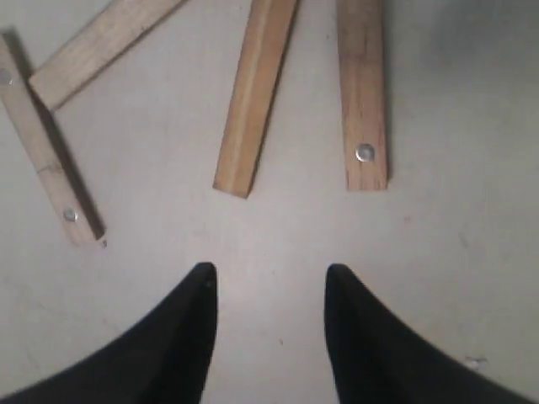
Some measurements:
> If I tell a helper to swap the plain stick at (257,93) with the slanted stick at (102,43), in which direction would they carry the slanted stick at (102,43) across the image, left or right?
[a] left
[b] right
[b]
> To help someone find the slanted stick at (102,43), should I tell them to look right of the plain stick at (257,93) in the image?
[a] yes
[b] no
[b]
